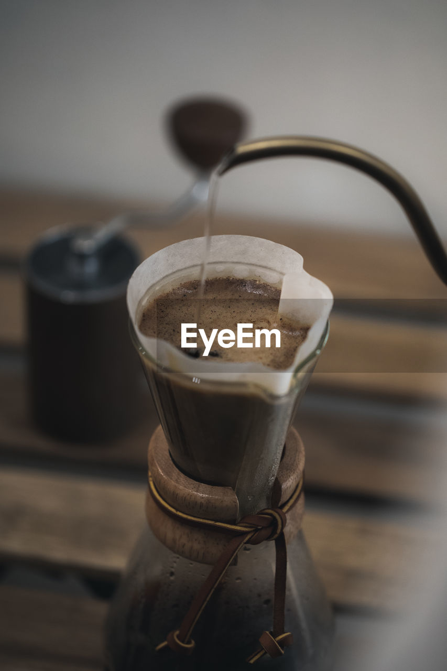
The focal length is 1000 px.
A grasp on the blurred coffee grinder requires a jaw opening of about 6.2 centimeters.
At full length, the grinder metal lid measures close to 6.1 centimeters.
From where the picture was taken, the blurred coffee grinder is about 53.4 centimeters away.
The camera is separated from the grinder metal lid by 55.0 centimeters.
